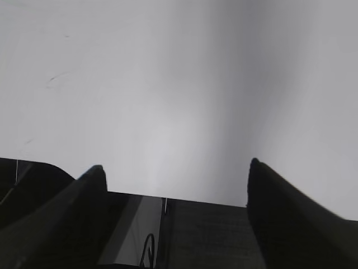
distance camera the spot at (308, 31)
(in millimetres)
280 mm
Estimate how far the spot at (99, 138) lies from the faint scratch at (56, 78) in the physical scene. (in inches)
3.0 in
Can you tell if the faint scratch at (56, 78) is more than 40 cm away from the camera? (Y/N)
N
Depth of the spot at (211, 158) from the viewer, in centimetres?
29.9 cm
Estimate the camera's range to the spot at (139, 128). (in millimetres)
296 mm
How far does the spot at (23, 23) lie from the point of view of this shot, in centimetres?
28.3 cm
